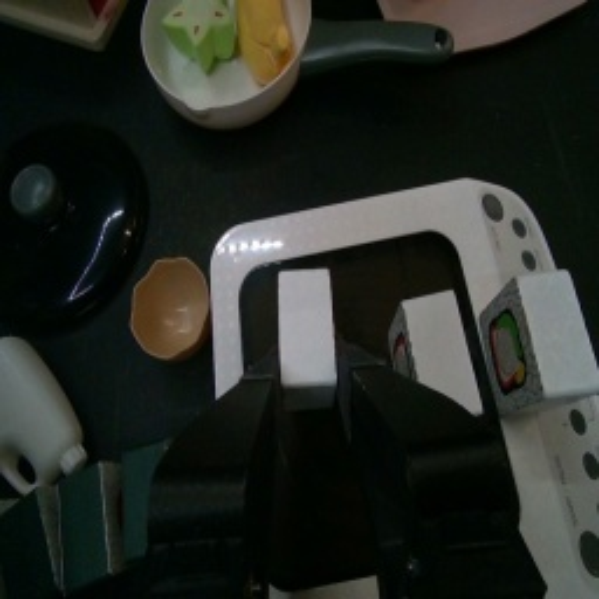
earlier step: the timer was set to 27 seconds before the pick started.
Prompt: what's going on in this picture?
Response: a black gripper is holding a white block over a white-framed toy appliance with buttons, with toy food, a small pan and other play kitchen items around it.

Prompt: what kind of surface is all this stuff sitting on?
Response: a dark, black surface

Prompt: How far back from the lens is the surface at (193, 94)? Give it in mm. Tell me briefly.
Response: Estimated at 264mm.

Prompt: Find the distance between the point @ (167, 307) and the camera. Give it in mm. Tell me briefly.
Response: Estimated at 212mm.

Prompt: I want to know how far the surface at (134, 195) is from the camera. Give it in mm. Tell me briefly.
Response: Its depth is about 239mm.

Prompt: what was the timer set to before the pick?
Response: it was set to 27 seconds.

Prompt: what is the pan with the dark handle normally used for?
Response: it's normally used for cooking food on a stove.

Prompt: Give the depth of the surface at (380, 157) relative to the camera. Give it in mm. Tell me briefly.
Response: 247mm or so.

